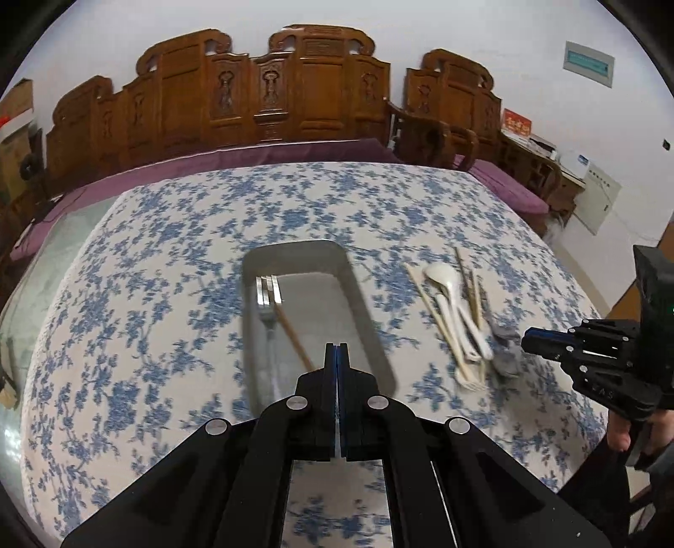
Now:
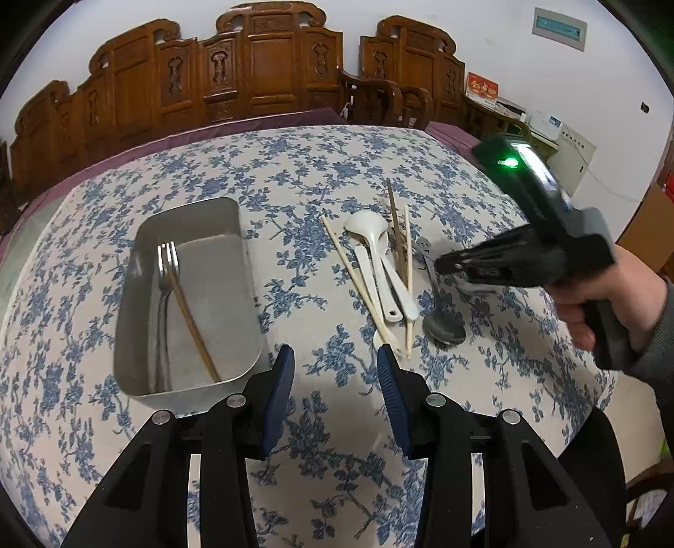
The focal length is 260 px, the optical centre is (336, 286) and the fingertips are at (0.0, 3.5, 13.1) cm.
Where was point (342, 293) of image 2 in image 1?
[430, 336]
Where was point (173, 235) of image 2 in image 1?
[270, 268]
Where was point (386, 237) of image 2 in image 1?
[458, 287]
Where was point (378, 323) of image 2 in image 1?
[459, 361]
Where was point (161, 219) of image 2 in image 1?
[262, 252]
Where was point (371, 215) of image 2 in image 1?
[447, 267]
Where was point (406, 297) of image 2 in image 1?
[482, 342]
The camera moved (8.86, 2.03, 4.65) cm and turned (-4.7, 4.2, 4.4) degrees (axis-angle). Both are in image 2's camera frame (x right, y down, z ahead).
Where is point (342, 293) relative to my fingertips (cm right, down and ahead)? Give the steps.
Match in image 1: (430, 336)
Lens distortion: too large to triangulate
Estimated depth ≈ 25.9 cm
Right of the camera = (x − centre x) × depth / focal length = (342 − 336) × 25.9 / 260 = 0.6 cm
Down from the camera = (y − centre y) × depth / focal length = (293 − 286) × 25.9 / 260 = 0.7 cm
Offset = (right, down, depth) − fingertips = (0.6, 0.7, 25.9) − (0.0, 3.5, 13.1) = (0.6, -2.8, 12.8) cm
Is that point where the fingertips would close? no
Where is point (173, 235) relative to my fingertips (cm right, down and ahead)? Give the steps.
Match in image 1: (270, 268)
Lens distortion: too large to triangulate
Estimated depth ≈ 26.2 cm
Right of the camera ≈ -19.5 cm
Down from the camera ≈ -6.2 cm
Offset = (right, down, depth) − fingertips = (-19.5, -6.2, 26.2) − (0.0, 3.5, 13.1) = (-19.5, -9.7, 13.1) cm
Is that point where the fingertips would close? no
